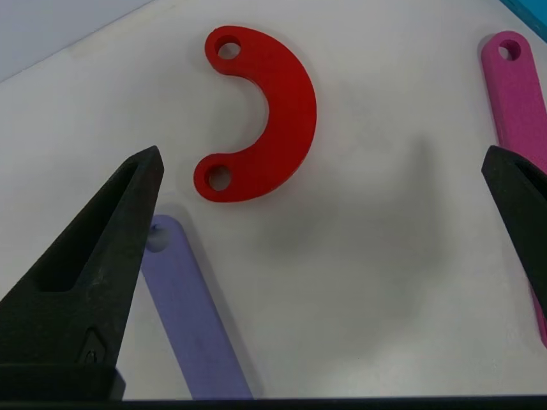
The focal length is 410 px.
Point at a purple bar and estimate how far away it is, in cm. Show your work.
Pixel: (180, 294)
Opposite edges: (163, 323), (213, 302)
Apparent size = √((213 − 163)² + (323 − 302)²) = 54 px
Real size ≈ 1.9 cm
Distance from the camera = focal length × real size / apparent size = 410 × 1.9 / 54 = 14.4 cm
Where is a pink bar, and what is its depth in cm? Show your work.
Pixel: (512, 80)
Opposite edges: (494, 118), (544, 106)
Apparent size = √((544 − 494)² + (118 − 106)²) = 51 px
Real size ≈ 1.9 cm
Distance from the camera = focal length × real size / apparent size = 410 × 1.9 / 51 = 15.3 cm
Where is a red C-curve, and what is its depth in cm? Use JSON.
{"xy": [265, 163], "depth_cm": 15.1}
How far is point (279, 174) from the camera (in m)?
0.151
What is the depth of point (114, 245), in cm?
8.6
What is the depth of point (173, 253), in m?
0.147
